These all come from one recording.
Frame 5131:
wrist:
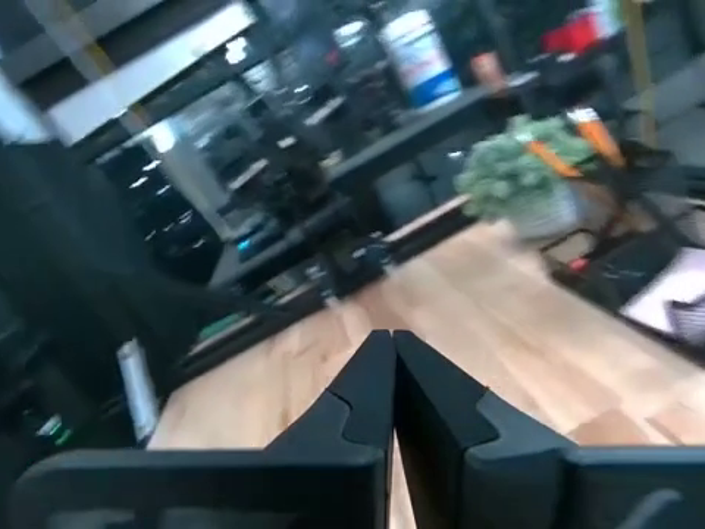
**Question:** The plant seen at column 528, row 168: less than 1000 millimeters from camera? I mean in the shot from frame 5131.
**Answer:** yes

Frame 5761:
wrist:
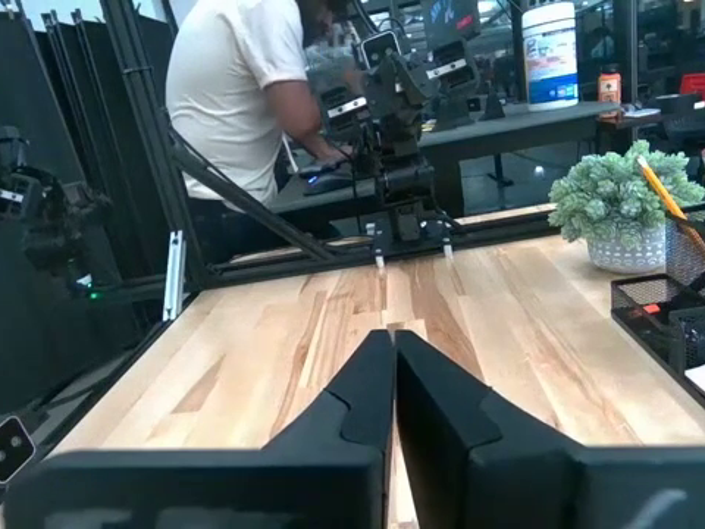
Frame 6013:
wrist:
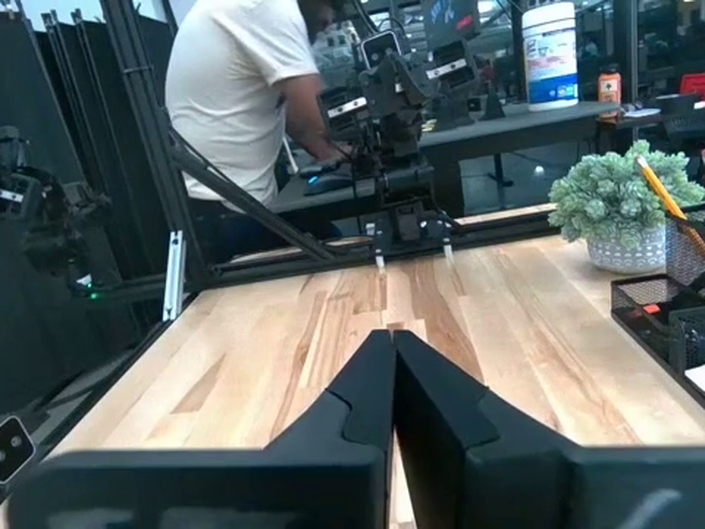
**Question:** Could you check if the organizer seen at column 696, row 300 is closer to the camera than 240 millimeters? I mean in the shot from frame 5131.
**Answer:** no

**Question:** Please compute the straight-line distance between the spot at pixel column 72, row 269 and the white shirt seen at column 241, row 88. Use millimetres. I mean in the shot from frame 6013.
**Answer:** 513 millimeters

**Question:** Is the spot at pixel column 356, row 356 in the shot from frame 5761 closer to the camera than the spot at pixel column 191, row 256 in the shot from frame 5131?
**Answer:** yes

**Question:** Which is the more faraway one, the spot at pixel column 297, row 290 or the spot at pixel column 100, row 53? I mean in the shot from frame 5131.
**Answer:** the spot at pixel column 100, row 53

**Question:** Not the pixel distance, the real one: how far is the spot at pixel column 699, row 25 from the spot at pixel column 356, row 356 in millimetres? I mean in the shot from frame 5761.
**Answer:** 3221 millimeters

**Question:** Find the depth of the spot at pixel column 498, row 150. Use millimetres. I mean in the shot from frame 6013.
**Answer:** 1012 millimeters

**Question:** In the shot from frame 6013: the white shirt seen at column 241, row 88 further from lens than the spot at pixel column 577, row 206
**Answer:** yes

